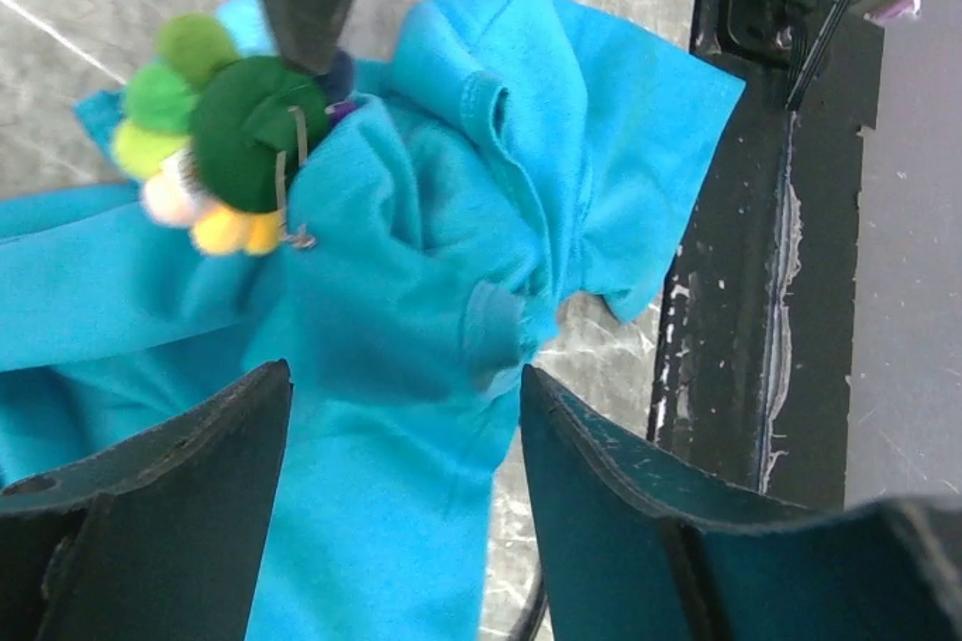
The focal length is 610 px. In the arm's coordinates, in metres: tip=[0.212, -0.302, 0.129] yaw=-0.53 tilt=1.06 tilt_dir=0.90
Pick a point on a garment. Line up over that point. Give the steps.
Garment: pixel (42, 324)
Spot straight below the gripper: (385, 381)
Error right in the picture ≈ -0.101 m
Error up in the picture ≈ 0.015 m
Picture right, in the arm's axes = (cos(yaw), sin(yaw)) = (cos(-0.53), sin(-0.53)) = (0.863, -0.506)
Picture up, in the arm's axes = (-sin(yaw), cos(yaw)) = (0.506, 0.863)
Move = error right × picture right + error up × picture up = -0.101 × (0.863, -0.506) + 0.015 × (0.506, 0.863) = (-0.080, 0.064) m
New position = tip + move = (0.212, -0.302) + (-0.080, 0.064) = (0.132, -0.238) m
Distance to move = √((-0.080)² + 0.064²) = 0.102 m
Lined up before moving (within 0.02 m)? 0.102 ≥ 0.02, so no
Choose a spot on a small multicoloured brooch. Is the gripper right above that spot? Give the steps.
Small multicoloured brooch: pixel (230, 113)
Spot straight below the gripper: (385, 381)
Error right in the picture ≈ -0.045 m
Error up in the picture ≈ 0.065 m
Picture right, in the arm's axes = (cos(yaw), sin(yaw)) = (cos(-0.53), sin(-0.53)) = (0.863, -0.506)
Picture up, in the arm's axes = (-sin(yaw), cos(yaw)) = (0.506, 0.863)
Move = error right × picture right + error up × picture up = -0.045 × (0.863, -0.506) + 0.065 × (0.506, 0.863) = (-0.006, 0.079) m
New position = tip + move = (0.212, -0.302) + (-0.006, 0.079) = (0.206, -0.223) m
Distance to move = √((-0.006)² + 0.079²) = 0.079 m
Lined up (within 0.02 m)? 0.079 ≥ 0.02, so no
